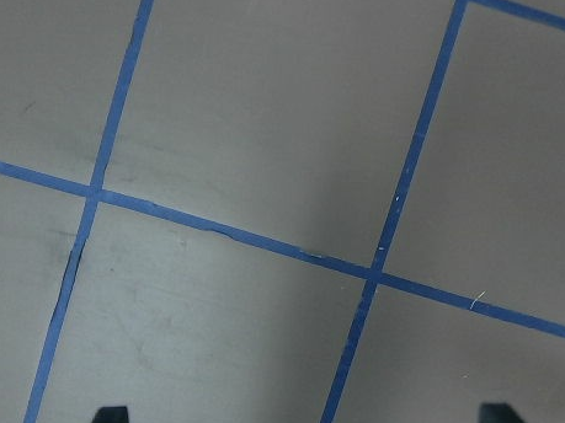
If you measured straight from the surface at (x=48, y=283) to the surface at (x=432, y=149) with a ruler, what would you get? Roughly is fine. Answer in a sentence.
I'd say 336 mm.
If you measured straight from the surface at (x=72, y=47) to the surface at (x=40, y=333) with a ruler, what would you get? Roughly is fine. Answer in a sentence.
I'd say 239 mm.
If you measured straight from the surface at (x=398, y=100) to the surface at (x=112, y=112) with a ruler, what would you get? Roughly is fine. Answer in a sentence.
I'd say 232 mm.
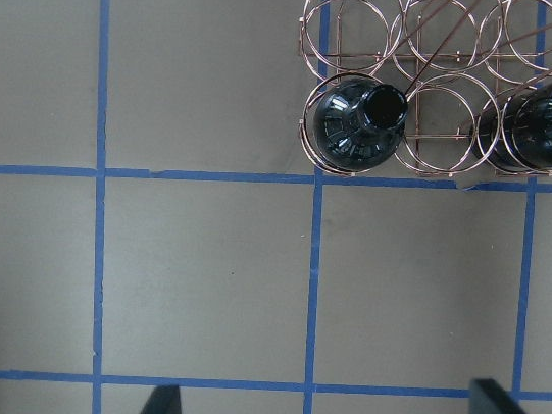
If you measured straight from the surface at (x=106, y=194) to the surface at (x=85, y=81) with a ruler, what would you get? Roughly is fine. Answer in a sentence.
I'd say 128 mm.
If you measured straight from the surface at (x=219, y=352) to the surface at (x=233, y=278) with a ruler, what would you get? Roughly is fine. Answer in a sentence.
I'd say 87 mm.
If you measured straight from the surface at (x=363, y=213) to the surface at (x=205, y=148) with a ruler, what would you get? Roughly is fine. Answer in a sentence.
I'd say 192 mm.
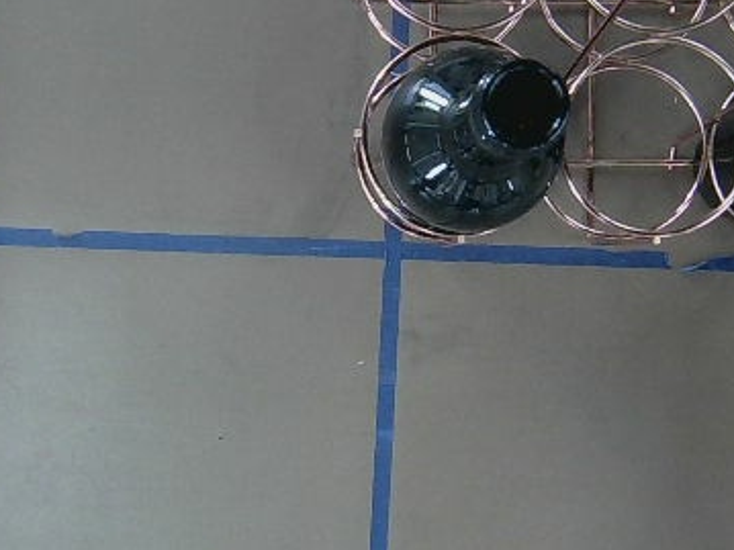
If you measured straight from the surface at (x=528, y=170) to the surface at (x=542, y=164) with a ruler, what would you get? Roughly is fine. Answer in a sentence.
I'd say 6 mm.
If you measured straight from the surface at (x=655, y=46) to the surface at (x=614, y=250) with a ruler, what would you get? Roughly is fine. Answer in a sentence.
I'd say 115 mm.
If you measured straight from the surface at (x=620, y=225) to the surface at (x=142, y=29) with a ruler, what would you get? Roughly is fine. Answer in a sentence.
I'd say 280 mm.
